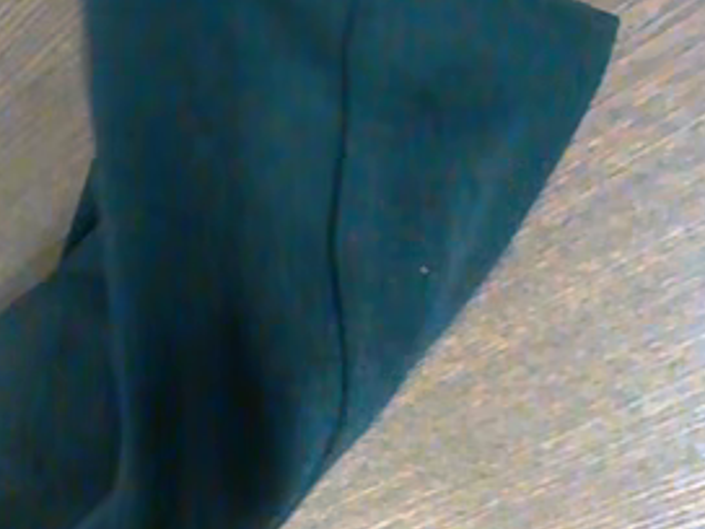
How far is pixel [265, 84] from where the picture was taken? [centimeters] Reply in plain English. 22.7 cm or so.
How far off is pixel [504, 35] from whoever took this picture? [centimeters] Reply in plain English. Its depth is about 21.3 cm.
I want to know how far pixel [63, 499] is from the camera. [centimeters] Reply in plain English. Around 26.0 cm.
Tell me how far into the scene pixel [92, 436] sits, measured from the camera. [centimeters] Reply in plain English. It's 25.4 cm away.
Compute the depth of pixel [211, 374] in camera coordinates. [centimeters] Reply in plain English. Its depth is about 24.3 cm.
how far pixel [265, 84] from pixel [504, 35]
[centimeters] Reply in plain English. Around 6.0 cm.
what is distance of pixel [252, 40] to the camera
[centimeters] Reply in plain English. 22.6 cm from the camera.
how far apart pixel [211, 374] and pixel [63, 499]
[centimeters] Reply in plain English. Estimated: 7.1 cm.
